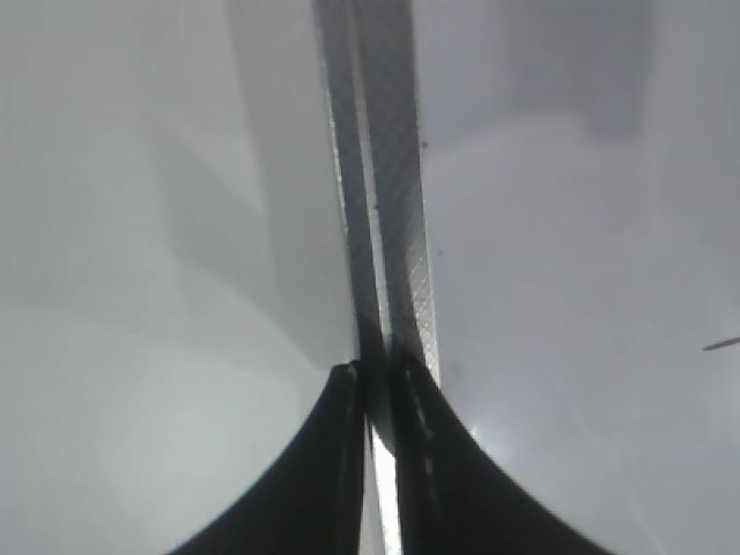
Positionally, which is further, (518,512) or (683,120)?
(683,120)

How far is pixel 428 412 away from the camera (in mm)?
95

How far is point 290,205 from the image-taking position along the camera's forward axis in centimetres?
11.5

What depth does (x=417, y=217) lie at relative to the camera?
11.5 centimetres

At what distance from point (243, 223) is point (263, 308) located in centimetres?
1.9

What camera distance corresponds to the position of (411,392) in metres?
0.102

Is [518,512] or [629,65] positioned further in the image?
[629,65]

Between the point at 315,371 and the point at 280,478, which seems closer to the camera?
the point at 280,478

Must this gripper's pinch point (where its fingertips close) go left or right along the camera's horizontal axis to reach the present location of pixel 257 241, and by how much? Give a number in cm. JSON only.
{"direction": "left", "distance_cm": 2.6}

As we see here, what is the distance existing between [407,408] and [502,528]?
0.034 meters

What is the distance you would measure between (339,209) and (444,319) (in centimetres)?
3.4

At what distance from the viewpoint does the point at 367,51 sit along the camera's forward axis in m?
0.104

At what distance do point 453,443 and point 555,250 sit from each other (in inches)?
2.06

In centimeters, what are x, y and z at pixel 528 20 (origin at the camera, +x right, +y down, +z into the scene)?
(2.8, -4.2, 10.2)

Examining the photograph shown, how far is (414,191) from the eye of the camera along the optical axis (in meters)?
0.113

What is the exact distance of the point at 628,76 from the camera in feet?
0.348

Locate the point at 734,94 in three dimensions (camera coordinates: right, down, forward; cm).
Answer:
(6.9, -3.1, 10.8)

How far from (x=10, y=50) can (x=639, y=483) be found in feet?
0.548

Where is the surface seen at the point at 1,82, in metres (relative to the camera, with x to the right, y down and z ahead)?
(-0.067, -0.032, 0.104)

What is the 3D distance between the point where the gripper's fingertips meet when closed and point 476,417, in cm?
2.6

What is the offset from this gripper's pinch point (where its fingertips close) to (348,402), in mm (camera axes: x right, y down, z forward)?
(-6, -11, -22)

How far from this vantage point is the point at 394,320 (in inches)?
4.79

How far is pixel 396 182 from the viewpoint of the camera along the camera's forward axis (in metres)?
0.112

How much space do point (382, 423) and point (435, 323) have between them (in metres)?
0.026
